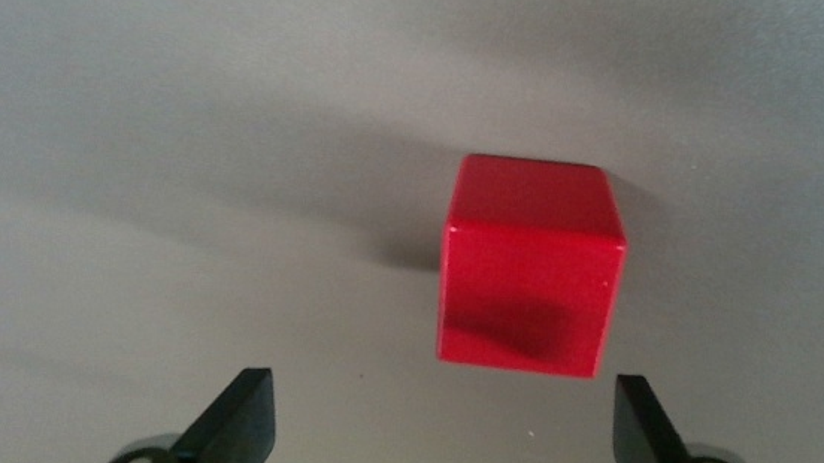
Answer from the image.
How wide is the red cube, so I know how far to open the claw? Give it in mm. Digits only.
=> 51
